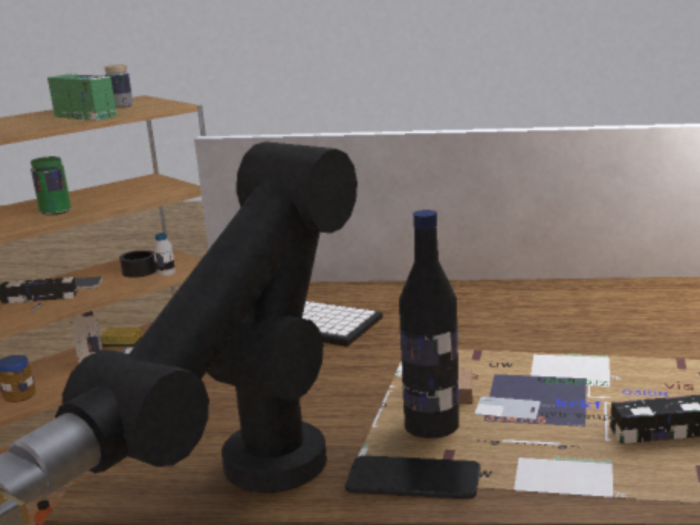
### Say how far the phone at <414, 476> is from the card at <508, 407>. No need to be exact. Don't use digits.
twenty-three centimetres

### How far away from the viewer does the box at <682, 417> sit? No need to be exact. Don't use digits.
one hundred fifteen centimetres

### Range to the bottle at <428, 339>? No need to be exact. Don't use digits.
one hundred sixteen centimetres

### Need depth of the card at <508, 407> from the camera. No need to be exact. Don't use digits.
one hundred twenty-seven centimetres

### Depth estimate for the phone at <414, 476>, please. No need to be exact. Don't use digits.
one hundred eleven centimetres

